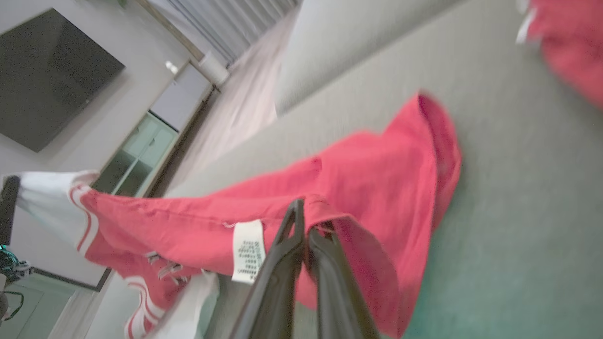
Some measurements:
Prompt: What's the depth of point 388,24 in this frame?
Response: Point 388,24 sits about 16.8 inches away.

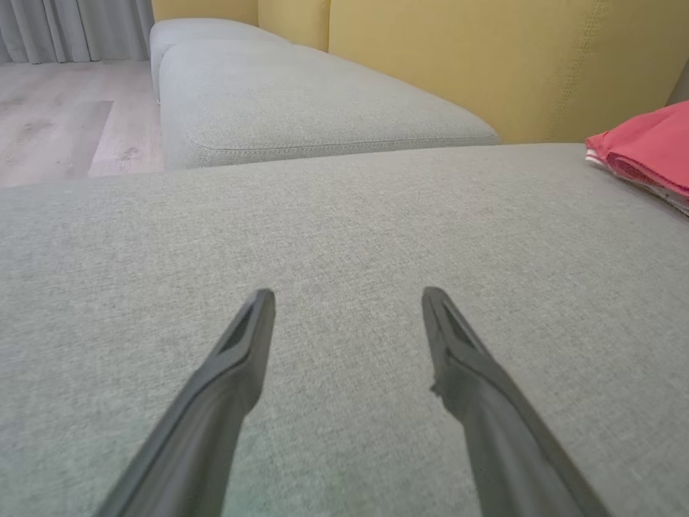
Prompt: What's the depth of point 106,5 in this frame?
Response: Point 106,5 sits about 105.2 inches away.

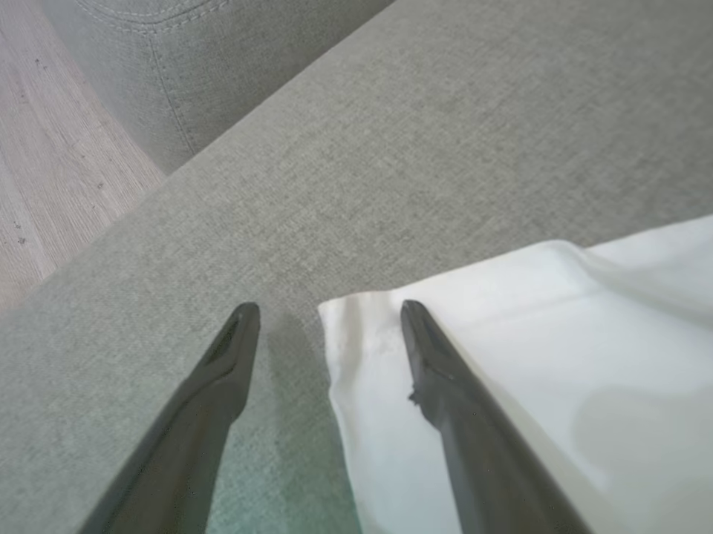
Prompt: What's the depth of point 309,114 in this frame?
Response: Point 309,114 sits about 6.0 inches away.

